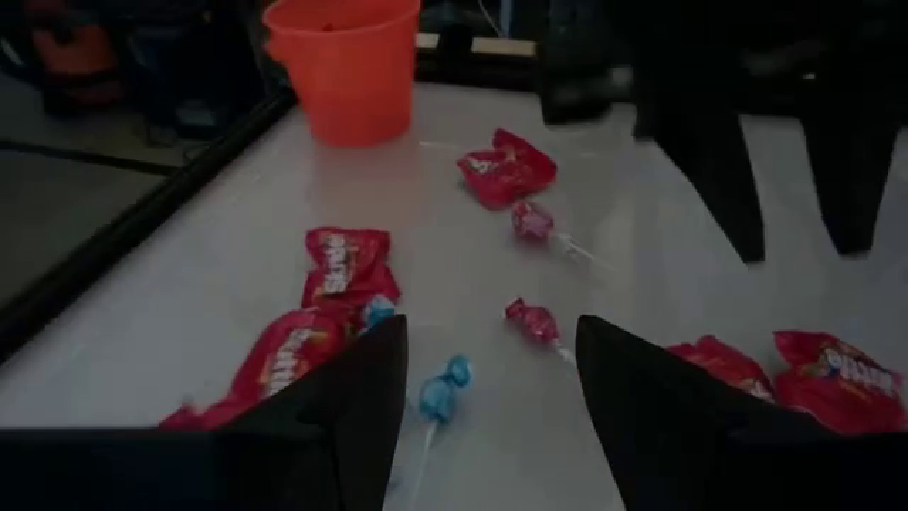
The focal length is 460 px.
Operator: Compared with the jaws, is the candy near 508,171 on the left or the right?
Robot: Right.
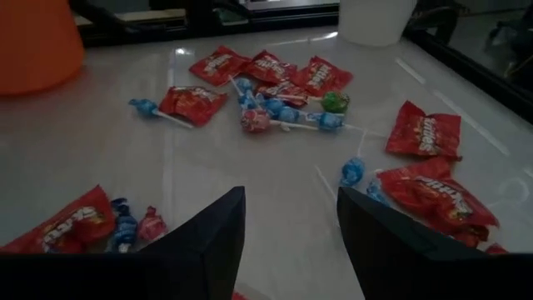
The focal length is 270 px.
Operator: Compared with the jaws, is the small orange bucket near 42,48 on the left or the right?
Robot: Left.
